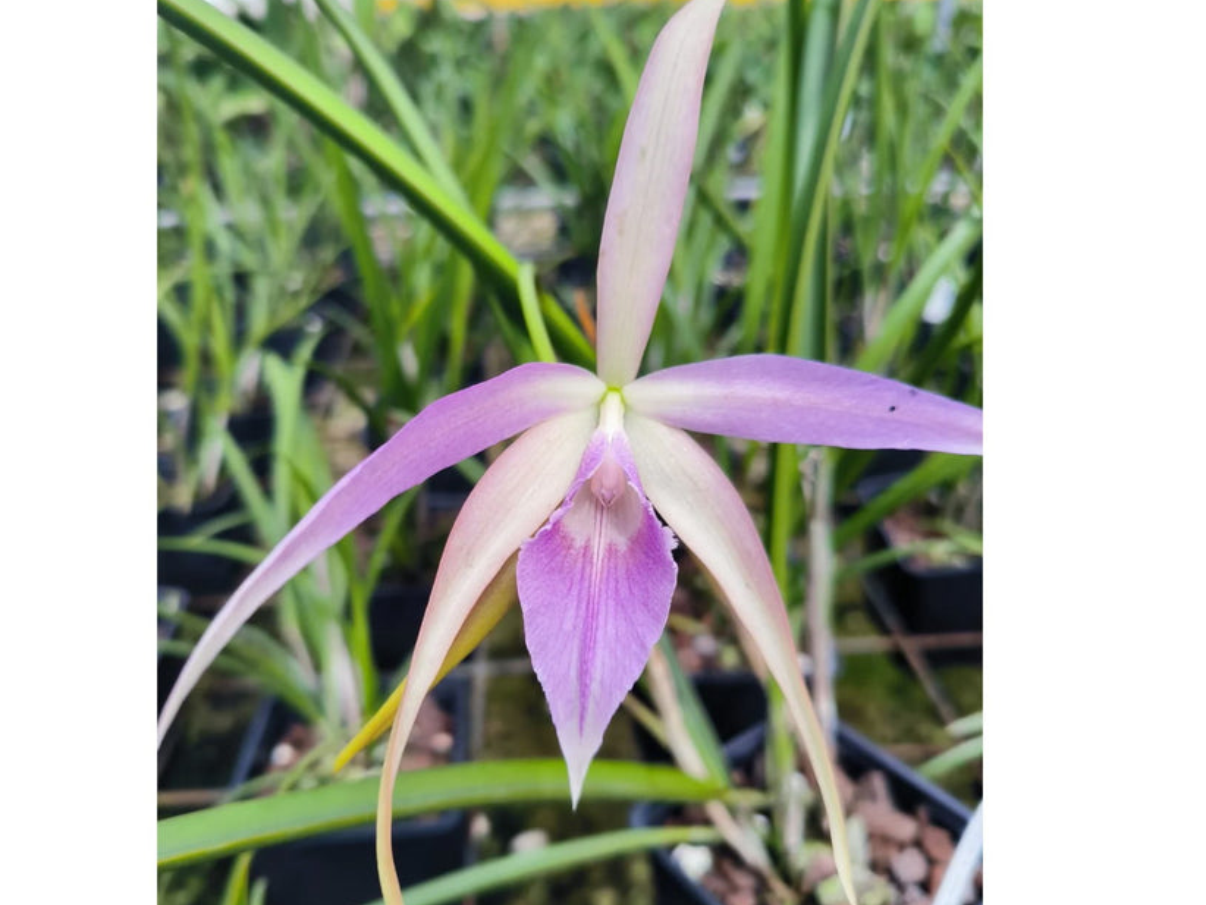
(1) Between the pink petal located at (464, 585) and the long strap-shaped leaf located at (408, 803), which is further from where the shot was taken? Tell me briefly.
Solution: The long strap-shaped leaf is the more distant one.
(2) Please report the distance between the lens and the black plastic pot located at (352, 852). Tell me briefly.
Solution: Maybe 31.5 cm.
